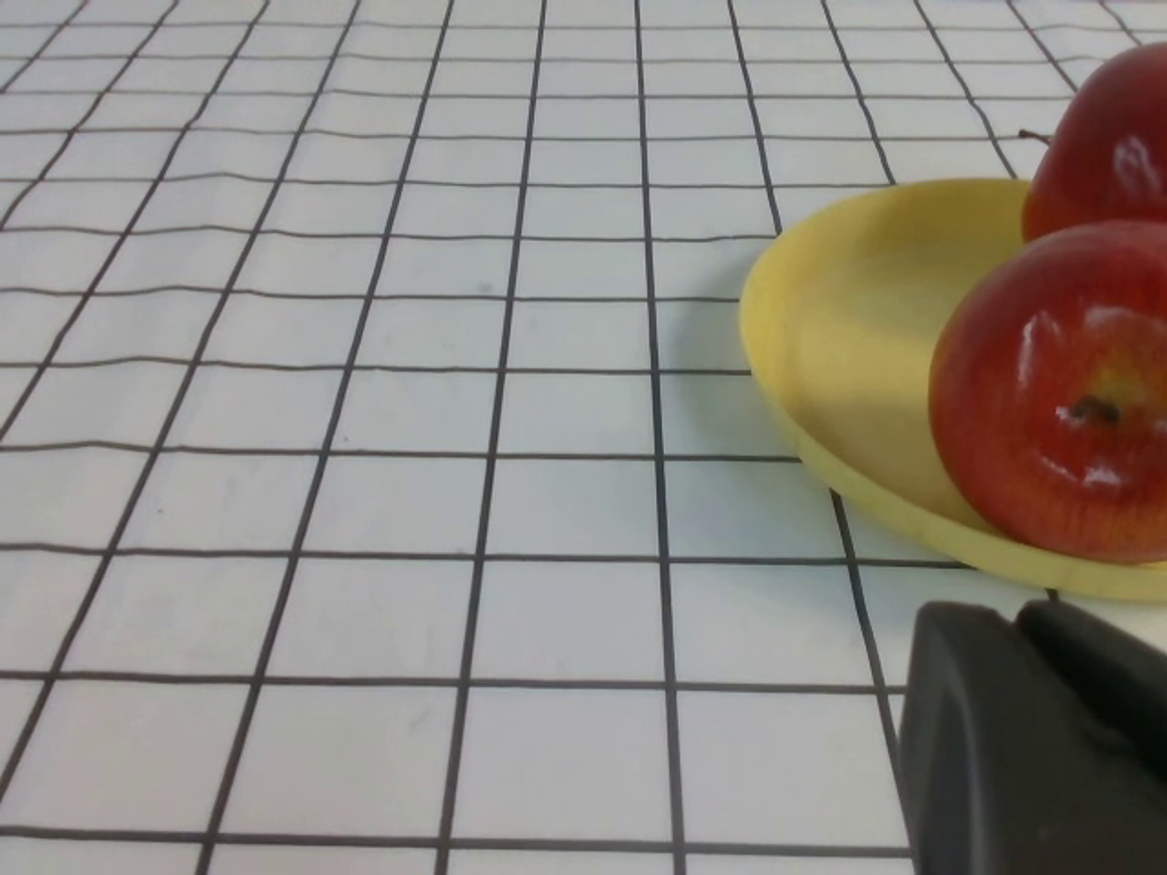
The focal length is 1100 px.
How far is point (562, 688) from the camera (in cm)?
25.9
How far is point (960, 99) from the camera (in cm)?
48.6
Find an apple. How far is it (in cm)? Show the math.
Position in the image: (1047, 378)
Endpoints: (1047, 236), (1047, 547)
Size in the image = 547 - 236 = 311 px
Actual size: about 7.3 cm
Distance = focal length * actual size / size in the image = 1100 * 7.3 / 311 = 25.8 cm
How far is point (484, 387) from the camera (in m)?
0.344
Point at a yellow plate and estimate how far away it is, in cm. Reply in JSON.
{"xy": [848, 299], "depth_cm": 37.1}
